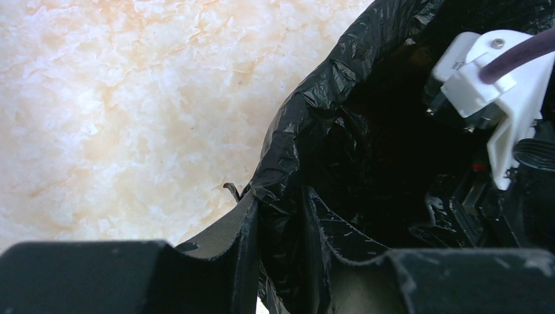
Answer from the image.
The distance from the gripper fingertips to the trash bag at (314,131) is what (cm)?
3.9 centimetres

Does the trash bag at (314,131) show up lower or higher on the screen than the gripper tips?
higher

